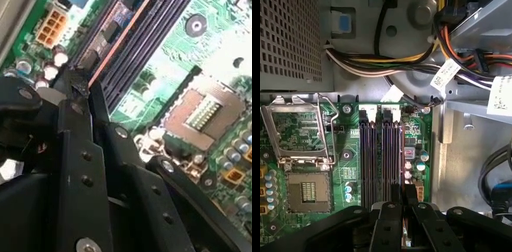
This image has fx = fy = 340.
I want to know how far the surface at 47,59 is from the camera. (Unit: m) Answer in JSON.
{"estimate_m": 0.177}
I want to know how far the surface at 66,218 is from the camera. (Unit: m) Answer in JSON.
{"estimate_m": 0.069}
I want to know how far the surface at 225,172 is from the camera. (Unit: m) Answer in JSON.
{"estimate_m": 0.234}
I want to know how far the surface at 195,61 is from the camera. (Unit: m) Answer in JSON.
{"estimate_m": 0.202}
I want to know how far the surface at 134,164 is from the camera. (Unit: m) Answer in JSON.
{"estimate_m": 0.112}
